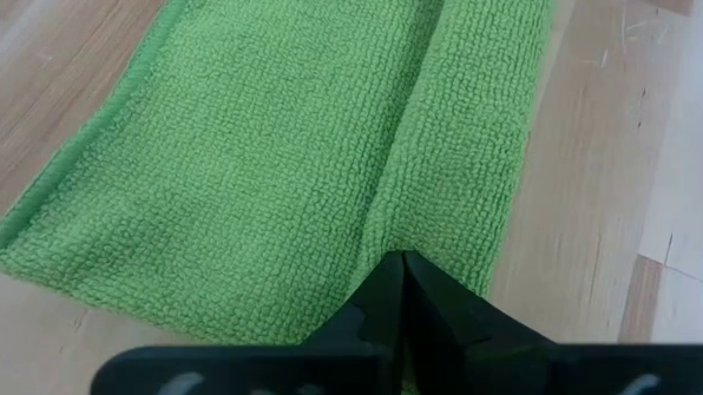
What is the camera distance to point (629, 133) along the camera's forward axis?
0.415 feet

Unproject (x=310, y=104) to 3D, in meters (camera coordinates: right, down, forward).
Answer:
(-0.013, -0.029, 0.121)

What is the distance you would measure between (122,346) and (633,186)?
0.162 m

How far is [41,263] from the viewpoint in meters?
0.100

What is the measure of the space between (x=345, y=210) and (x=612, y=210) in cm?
8.6

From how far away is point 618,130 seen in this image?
0.416 ft

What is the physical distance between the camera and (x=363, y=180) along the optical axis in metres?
0.112

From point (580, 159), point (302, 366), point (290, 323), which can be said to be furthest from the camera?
point (580, 159)

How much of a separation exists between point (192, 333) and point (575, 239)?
11.4 cm

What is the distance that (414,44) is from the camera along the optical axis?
0.411 ft

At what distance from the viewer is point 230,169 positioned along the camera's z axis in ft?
0.378

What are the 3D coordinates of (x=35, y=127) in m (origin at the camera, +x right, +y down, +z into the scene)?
(-0.099, -0.022, 0.122)

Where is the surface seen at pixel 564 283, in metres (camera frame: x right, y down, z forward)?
(0.064, 0.026, 0.112)

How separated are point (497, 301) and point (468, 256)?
0.021m

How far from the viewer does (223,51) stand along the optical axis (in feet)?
0.414

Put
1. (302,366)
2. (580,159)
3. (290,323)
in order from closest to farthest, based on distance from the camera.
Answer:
(302,366), (290,323), (580,159)

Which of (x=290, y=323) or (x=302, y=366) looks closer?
(x=302, y=366)

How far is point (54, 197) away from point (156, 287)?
4.0cm

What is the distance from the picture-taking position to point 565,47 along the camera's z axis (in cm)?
13.6

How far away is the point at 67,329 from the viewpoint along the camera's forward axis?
0.105 metres

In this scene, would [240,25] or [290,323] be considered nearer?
[290,323]

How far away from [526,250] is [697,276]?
0.178 ft
